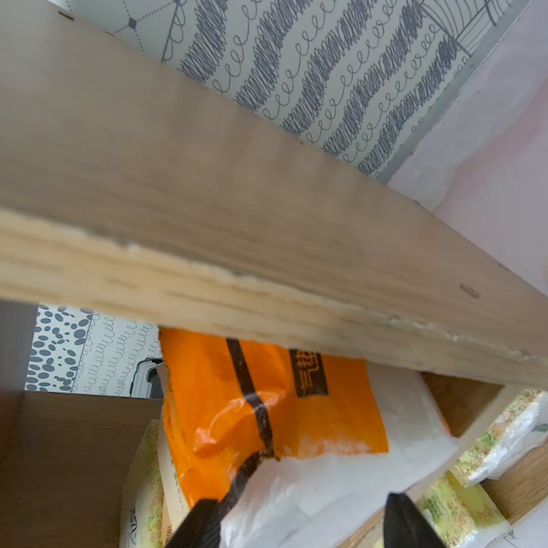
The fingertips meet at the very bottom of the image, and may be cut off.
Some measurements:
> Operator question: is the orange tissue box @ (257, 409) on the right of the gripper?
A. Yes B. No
B. No
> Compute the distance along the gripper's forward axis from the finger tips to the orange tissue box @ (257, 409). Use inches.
0.9 in.
